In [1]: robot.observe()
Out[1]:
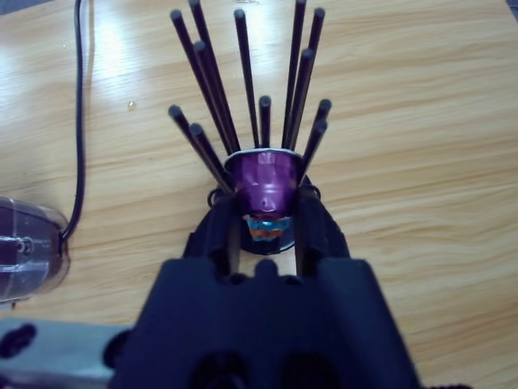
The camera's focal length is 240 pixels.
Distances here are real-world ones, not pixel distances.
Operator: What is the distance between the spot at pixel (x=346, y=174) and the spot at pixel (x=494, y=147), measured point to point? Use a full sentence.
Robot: A string stretched from the spot at pixel (x=346, y=174) to the spot at pixel (x=494, y=147) would measure 176 mm.
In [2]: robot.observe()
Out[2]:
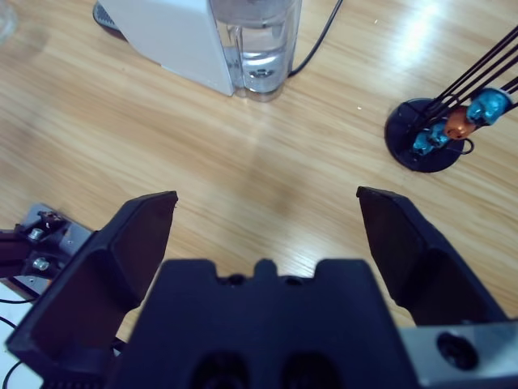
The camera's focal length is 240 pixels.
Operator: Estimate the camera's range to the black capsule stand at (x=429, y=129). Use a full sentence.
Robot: The distance between the camera and the black capsule stand at (x=429, y=129) comes out to 298 mm.
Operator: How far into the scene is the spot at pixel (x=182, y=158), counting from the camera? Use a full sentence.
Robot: From the viewpoint of this photo, the spot at pixel (x=182, y=158) is 358 mm away.
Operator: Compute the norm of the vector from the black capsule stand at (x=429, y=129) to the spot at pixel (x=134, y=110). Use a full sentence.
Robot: Measured in 3D, the distance from the black capsule stand at (x=429, y=129) to the spot at pixel (x=134, y=110) is 417 mm.
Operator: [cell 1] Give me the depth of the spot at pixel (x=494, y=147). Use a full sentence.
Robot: Looking through the camera, the spot at pixel (x=494, y=147) is about 272 mm away.
